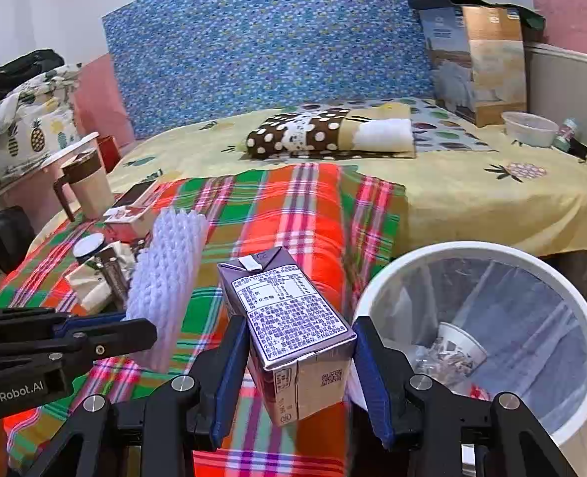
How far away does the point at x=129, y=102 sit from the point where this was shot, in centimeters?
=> 140.3cm
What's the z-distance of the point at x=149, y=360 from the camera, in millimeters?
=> 163mm
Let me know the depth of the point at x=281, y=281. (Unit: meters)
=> 0.133m
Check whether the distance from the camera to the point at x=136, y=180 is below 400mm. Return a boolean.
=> false
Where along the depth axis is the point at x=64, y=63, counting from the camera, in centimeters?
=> 101.6cm
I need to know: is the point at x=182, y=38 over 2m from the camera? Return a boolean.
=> false
